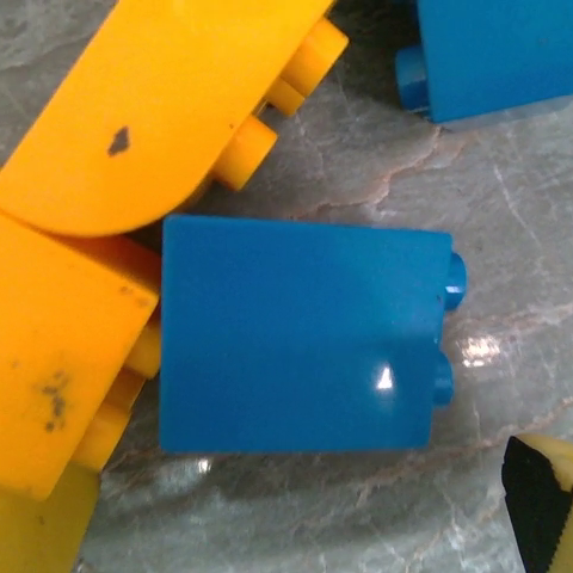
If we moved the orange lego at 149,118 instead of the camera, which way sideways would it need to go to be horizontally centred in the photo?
right
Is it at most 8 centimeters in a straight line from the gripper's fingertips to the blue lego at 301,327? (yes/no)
yes
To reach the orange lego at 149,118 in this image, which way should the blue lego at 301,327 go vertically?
up
